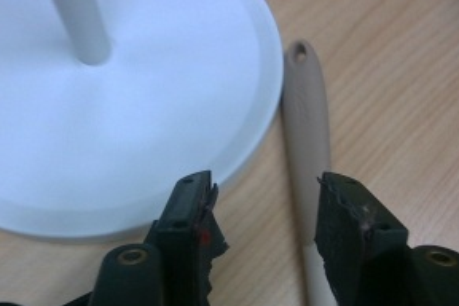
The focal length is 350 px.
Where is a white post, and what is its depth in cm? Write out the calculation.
Location: (94, 40)
Endpoints: (69, 34), (103, 20)
Apparent size = √((103 − 69)² + (34 − 20)²) = 37 px
Physical size ≈ 1.8 cm
Depth = focal length × physical size ÷ apparent size = 350 × 1.8 ÷ 37 = 17.0 cm
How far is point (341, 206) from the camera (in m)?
0.086
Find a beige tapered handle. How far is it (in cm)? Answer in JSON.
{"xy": [303, 101], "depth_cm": 18.7}
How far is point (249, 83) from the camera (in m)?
0.194
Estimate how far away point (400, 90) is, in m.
0.212
